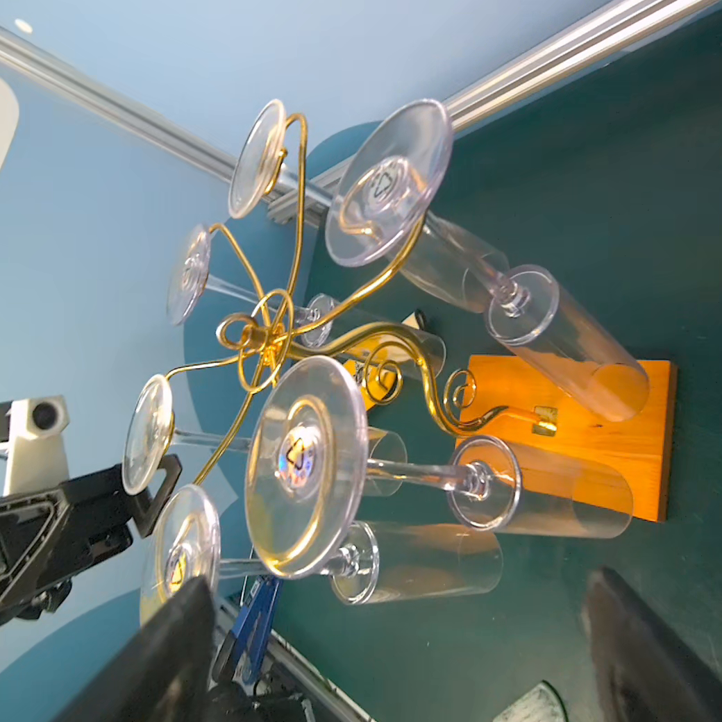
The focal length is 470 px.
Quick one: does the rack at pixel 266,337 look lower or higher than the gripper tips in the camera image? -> Higher.
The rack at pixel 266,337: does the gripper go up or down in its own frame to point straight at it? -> Down.
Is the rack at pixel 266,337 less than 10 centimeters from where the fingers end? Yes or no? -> No.
